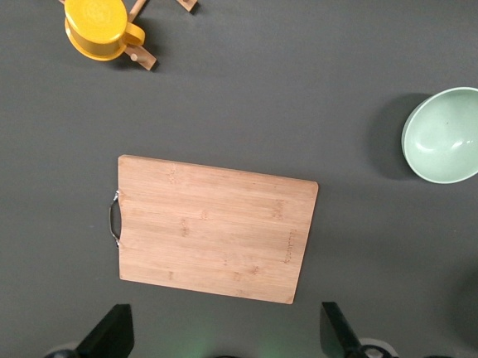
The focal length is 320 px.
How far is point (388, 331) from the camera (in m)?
0.628
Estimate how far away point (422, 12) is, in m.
0.445
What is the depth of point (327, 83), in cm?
48.2
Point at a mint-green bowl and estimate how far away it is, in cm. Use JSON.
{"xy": [452, 136], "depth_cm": 48.8}
